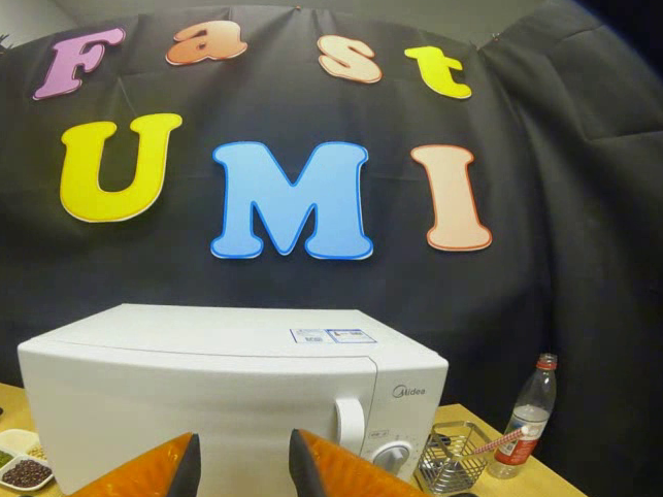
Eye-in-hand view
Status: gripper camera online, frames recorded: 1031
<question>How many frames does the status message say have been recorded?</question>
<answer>The status message says 1031 frames have been recorded.</answer>
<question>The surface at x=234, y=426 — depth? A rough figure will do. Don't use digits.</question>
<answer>Twenty-two centimetres</answer>
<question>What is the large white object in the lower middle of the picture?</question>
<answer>It is a microwave oven.</answer>
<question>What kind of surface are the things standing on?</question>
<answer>They are standing on a light wooden-looking tabletop.</answer>
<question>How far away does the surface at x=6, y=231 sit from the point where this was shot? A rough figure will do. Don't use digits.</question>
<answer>Fifty-two centimetres</answer>
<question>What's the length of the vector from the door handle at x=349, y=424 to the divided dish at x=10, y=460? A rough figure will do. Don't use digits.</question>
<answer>Forty-six centimetres</answer>
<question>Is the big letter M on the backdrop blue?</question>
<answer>Yes, the letter M is blue.</answer>
